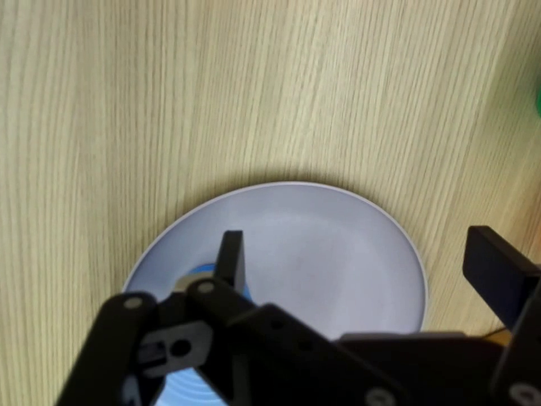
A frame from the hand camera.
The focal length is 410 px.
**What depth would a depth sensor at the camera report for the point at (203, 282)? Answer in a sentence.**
The camera is 11.5 cm from the point at (203, 282).

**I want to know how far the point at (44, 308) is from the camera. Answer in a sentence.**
It's roughly 32.3 cm from the lens.

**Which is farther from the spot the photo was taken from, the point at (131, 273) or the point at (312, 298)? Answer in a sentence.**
My answer is the point at (312, 298).

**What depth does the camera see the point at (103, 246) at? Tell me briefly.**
Roughly 31.3 cm.

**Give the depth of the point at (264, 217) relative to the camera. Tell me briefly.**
Approximately 32.1 cm.

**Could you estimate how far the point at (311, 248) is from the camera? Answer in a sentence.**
I'd say 34.0 cm.

